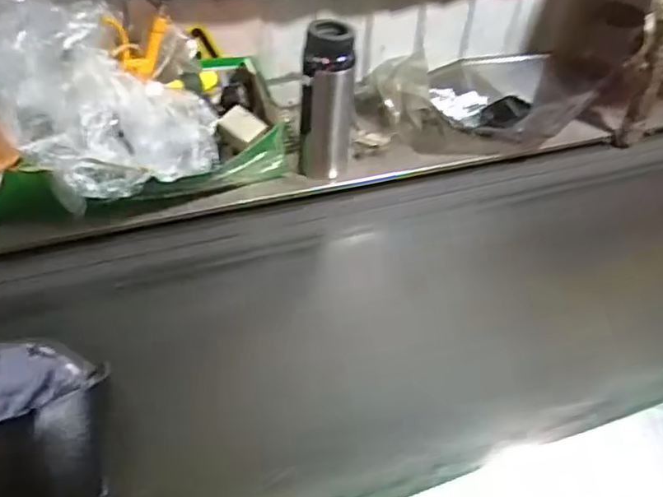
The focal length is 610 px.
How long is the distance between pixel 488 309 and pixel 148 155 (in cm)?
88.8

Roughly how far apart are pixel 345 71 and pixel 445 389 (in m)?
0.439

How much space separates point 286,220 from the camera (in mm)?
1169

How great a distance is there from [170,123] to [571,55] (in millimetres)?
767

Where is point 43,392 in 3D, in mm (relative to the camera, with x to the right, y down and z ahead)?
(-307, 153, 648)

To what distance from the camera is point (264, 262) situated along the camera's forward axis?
3.892ft

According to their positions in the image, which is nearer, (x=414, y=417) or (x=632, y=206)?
(x=414, y=417)

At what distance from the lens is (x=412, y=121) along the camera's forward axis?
3.242ft

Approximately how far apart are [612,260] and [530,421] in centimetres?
82.8

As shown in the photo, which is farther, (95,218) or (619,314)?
(619,314)

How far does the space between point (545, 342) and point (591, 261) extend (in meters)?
0.218

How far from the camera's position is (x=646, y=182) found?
4.332 ft

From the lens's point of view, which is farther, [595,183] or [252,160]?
[595,183]

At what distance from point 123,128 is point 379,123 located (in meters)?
0.467

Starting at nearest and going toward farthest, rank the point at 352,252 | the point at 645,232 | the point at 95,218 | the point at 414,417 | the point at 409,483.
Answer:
the point at 409,483, the point at 414,417, the point at 95,218, the point at 352,252, the point at 645,232

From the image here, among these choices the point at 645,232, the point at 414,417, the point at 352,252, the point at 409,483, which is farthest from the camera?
the point at 645,232

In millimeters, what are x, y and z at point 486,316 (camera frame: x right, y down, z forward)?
(345, 151, 1356)

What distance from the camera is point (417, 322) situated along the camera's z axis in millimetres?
1296

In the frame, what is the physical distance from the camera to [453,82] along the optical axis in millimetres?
1149

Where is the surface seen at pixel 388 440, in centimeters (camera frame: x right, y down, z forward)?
(6.6, 22.5, 71.1)

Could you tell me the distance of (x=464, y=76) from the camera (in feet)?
3.698

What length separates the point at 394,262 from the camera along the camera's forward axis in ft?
4.149

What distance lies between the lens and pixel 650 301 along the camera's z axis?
1.390 metres
